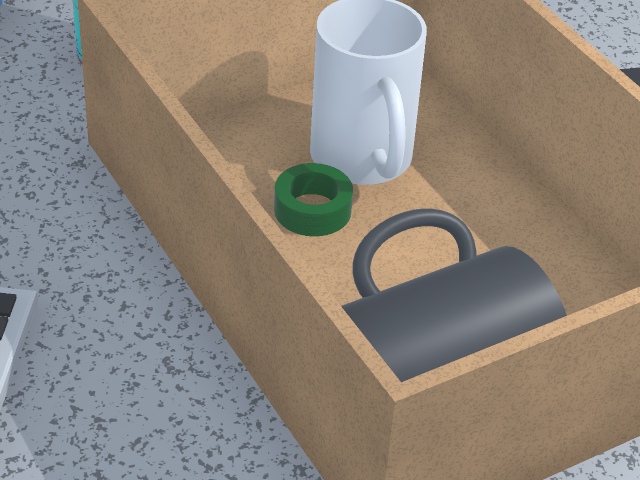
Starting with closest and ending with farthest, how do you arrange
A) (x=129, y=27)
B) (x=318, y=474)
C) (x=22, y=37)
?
1. (x=318, y=474)
2. (x=129, y=27)
3. (x=22, y=37)

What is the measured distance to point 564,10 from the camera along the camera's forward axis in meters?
1.15

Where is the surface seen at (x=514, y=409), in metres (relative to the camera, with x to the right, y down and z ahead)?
(0.098, 0.086, 0.746)

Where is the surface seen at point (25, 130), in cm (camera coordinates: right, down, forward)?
(-20.2, -7.5, 101.1)

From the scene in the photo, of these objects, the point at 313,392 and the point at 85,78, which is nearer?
the point at 313,392

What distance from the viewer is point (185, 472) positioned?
0.80m

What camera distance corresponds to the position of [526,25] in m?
0.95

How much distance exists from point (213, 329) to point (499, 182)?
23.2cm

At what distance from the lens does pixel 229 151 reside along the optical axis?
3.281ft

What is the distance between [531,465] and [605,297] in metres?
0.16

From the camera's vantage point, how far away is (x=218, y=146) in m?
1.00

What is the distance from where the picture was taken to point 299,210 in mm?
930

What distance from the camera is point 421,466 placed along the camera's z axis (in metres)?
0.73

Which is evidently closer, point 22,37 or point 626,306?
point 626,306

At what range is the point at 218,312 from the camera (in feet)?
2.86

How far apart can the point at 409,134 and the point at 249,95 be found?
0.13 meters

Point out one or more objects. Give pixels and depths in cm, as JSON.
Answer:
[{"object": "mug", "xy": [367, 88], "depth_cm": 92.7}]

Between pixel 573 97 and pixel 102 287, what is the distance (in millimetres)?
316
